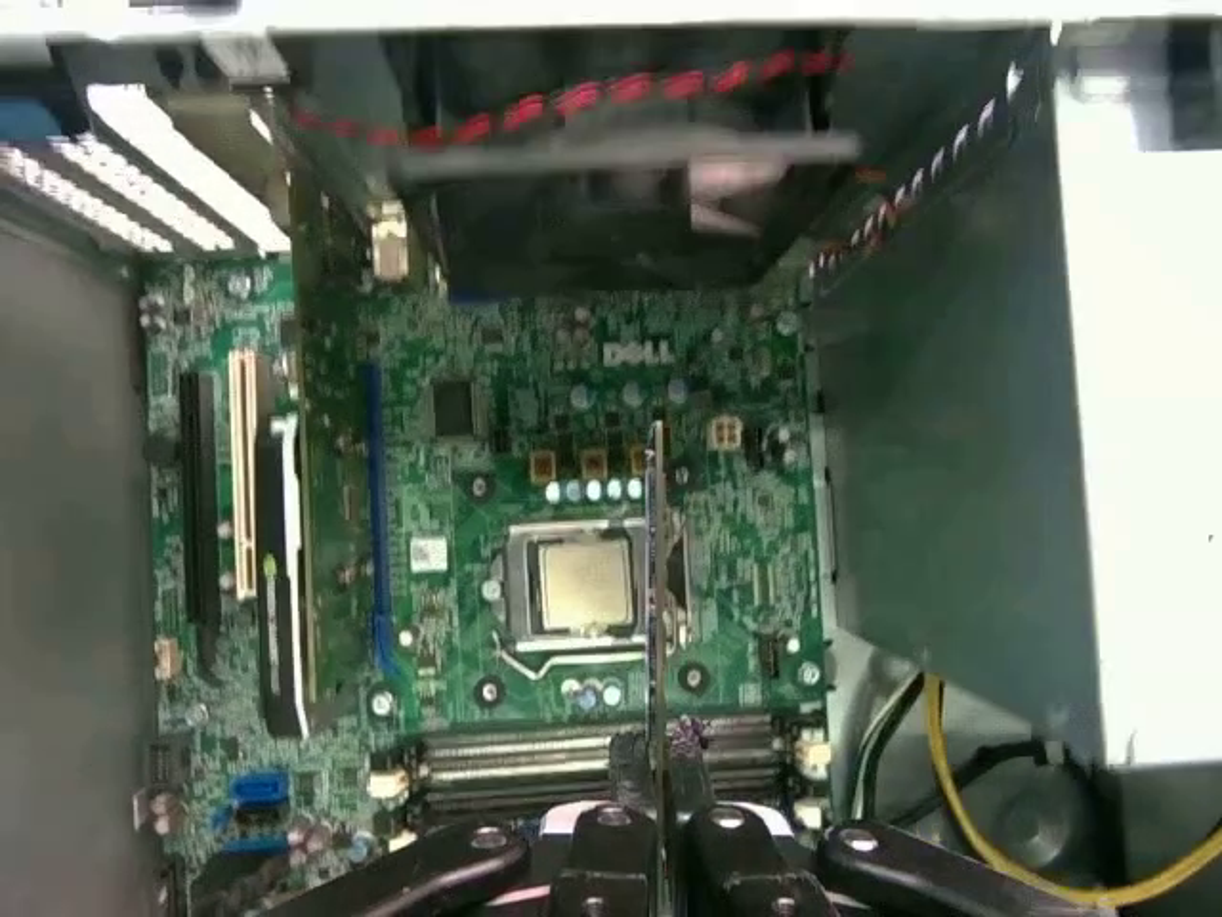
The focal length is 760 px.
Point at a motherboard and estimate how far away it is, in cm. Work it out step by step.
Location: (401, 533)
Opposite edges: (154, 579), (814, 540)
Size in the image = sqrt((814 - 154)^2 + (579 - 540)^2) = 661 px
Real size ≈ 24.3 cm
Distance from the camera = focal length * real size / size in the image = 760 * 24.3 / 661 = 27.9 cm
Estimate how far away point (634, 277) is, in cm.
22.8
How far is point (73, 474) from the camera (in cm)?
23.9
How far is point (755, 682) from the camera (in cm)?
28.2
